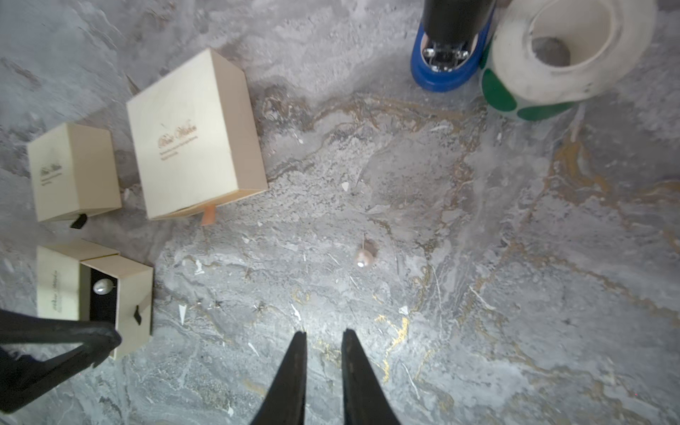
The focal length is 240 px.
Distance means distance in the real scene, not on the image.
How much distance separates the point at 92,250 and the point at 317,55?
301 mm

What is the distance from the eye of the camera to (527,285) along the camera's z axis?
0.442ft

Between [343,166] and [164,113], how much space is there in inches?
5.57

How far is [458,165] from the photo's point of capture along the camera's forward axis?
5.69 inches

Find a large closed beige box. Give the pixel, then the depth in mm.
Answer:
(195,135), 171 mm

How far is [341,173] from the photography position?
171mm

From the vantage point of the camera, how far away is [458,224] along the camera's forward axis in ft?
0.479

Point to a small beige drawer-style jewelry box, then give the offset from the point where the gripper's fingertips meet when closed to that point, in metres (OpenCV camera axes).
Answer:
[133, 291], offset (-0.183, 0.022, 0.130)

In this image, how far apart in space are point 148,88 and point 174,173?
6.7 cm

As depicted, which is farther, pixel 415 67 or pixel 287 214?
pixel 287 214

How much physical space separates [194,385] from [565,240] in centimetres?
31.3

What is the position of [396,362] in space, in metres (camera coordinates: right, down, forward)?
(0.048, 0.098, 0.163)

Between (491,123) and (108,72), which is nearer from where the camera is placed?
(491,123)

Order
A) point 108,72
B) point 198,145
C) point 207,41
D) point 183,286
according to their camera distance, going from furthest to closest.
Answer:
point 108,72 > point 183,286 > point 207,41 > point 198,145

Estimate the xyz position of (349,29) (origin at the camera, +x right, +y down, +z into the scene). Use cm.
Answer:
(1.6, -11.6, 16.4)

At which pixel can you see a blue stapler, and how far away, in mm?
(441, 69), 137 mm

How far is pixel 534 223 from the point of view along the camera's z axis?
132 mm

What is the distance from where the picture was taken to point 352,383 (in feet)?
0.225

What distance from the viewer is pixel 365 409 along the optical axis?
5.9cm

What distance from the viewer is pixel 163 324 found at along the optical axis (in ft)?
0.801
